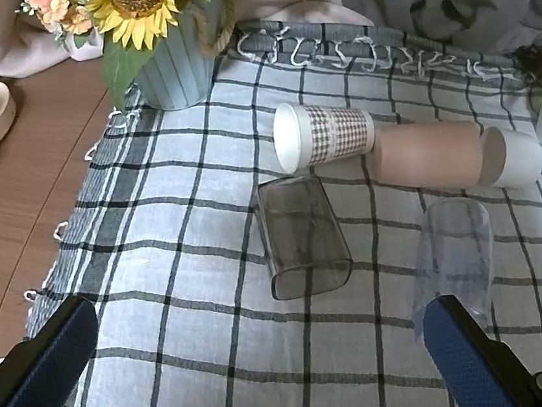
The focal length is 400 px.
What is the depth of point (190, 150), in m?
0.453
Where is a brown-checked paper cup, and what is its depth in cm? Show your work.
Position in the image: (309, 135)
Edge pixels: (321, 163), (325, 107)
Apparent size = sqrt((325 - 321)^2 + (163 - 107)^2) = 56 px
Physical size ≈ 5.7 cm
Distance = focal length * physical size / apparent size = 400 * 5.7 / 56 = 40.7 cm
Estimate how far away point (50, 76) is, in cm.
58.1
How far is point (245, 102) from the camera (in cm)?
50.9
